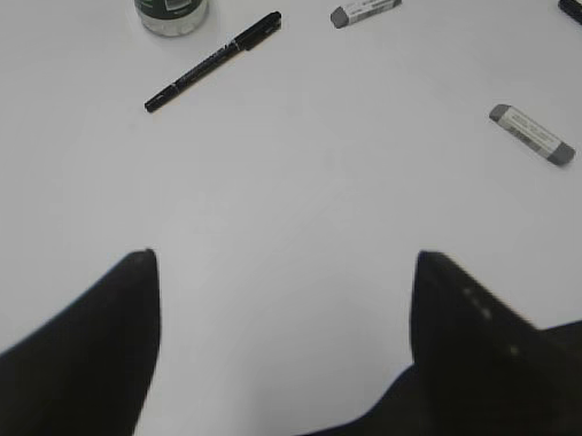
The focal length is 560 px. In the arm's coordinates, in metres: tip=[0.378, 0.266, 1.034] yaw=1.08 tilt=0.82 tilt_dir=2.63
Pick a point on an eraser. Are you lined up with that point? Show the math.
Eraser: at (543, 142)
Where the gripper would land if lowered straight down: (266, 373)
Gap right in the image ≈ 0.208 m
Gap up in the image ≈ 0.163 m
Image right, in the arm's axes = (cos(yaw), sin(yaw)) = (cos(1.08), sin(1.08)) = (0.471, 0.882)
Image up, in the arm's axes = (-sin(yaw), cos(yaw)) = (-0.882, 0.471)
Move = gap right * image right + gap up * image up = 0.208 * (0.471, 0.882) + 0.163 * (-0.882, 0.471) = (-0.046, 0.260) m
New position = tip + move = (0.378, 0.266) + (-0.046, 0.260) = (0.332, 0.526) m
Distance to move = sqrt((-0.046)^2 + 0.260^2) = 0.264 m
Lined up (within 0.02 m)? 0.264 >= 0.02, so no
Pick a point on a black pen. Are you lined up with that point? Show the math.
Black pen: at (268, 23)
Where the gripper would land if lowered straight down: (266, 373)
Gap right in the image ≈ -0.003 m
Gap up in the image ≈ 0.273 m
Image right, in the arm's axes = (cos(yaw), sin(yaw)) = (cos(1.08), sin(1.08)) = (0.471, 0.882)
Image up, in the arm's axes = (-sin(yaw), cos(yaw)) = (-0.882, 0.471)
Move = gap right * image right + gap up * image up = -0.003 * (0.471, 0.882) + 0.273 * (-0.882, 0.471) = (-0.242, 0.126) m
New position = tip + move = (0.378, 0.266) + (-0.242, 0.126) = (0.136, 0.392) m
Distance to move = sqrt((-0.242)^2 + 0.126^2) = 0.273 m
Lined up (within 0.02 m)? 0.273 >= 0.02, so no
